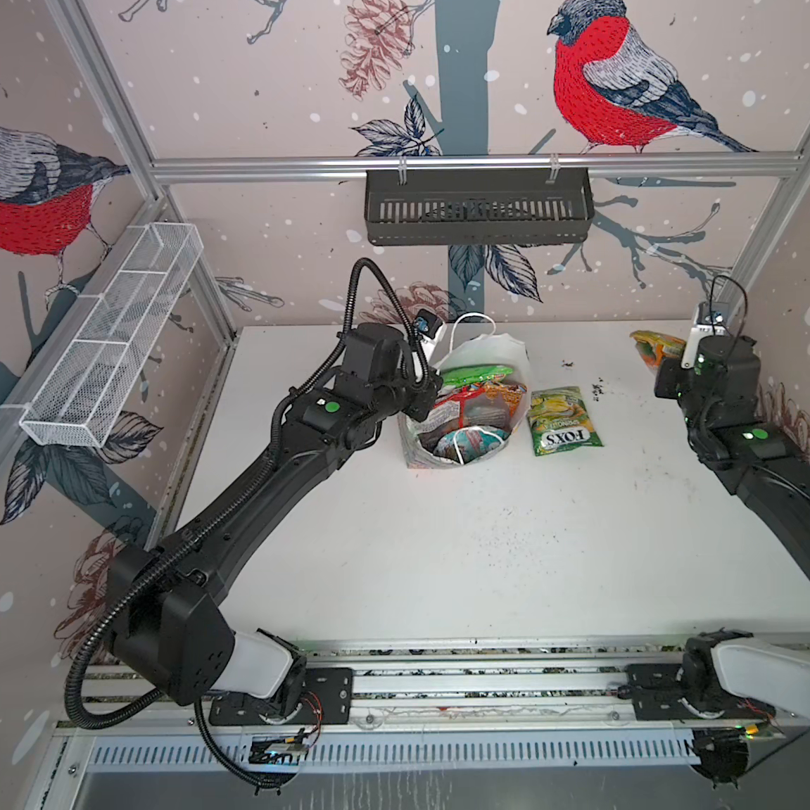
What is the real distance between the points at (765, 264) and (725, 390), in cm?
68.1
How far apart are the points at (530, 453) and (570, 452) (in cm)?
7.7
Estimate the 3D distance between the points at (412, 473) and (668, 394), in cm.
48.7
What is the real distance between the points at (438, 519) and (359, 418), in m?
0.430
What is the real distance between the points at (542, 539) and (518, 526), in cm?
4.6
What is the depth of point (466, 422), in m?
0.925
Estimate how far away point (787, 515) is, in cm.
49.6
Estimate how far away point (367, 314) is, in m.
1.253
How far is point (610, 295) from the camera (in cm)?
122.1
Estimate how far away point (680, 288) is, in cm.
119.4
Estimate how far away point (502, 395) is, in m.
0.893
